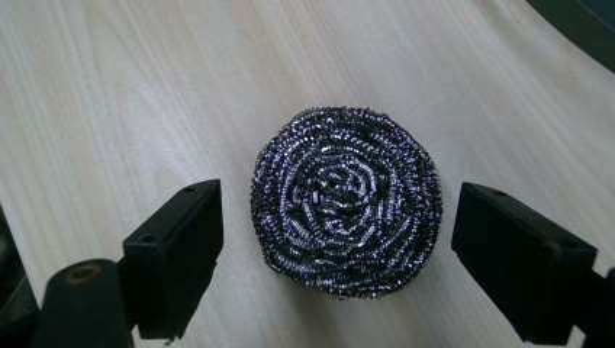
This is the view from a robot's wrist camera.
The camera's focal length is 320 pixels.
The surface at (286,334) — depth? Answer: In this image, the depth of the surface at (286,334) is roughly 12.3 cm.
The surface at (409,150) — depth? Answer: In this image, the depth of the surface at (409,150) is roughly 9.6 cm.
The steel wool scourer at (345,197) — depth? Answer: In this image, the depth of the steel wool scourer at (345,197) is roughly 9.0 cm.
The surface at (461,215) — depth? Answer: In this image, the depth of the surface at (461,215) is roughly 9.1 cm.
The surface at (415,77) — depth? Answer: In this image, the depth of the surface at (415,77) is roughly 13.0 cm.
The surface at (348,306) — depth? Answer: In this image, the depth of the surface at (348,306) is roughly 12.2 cm.
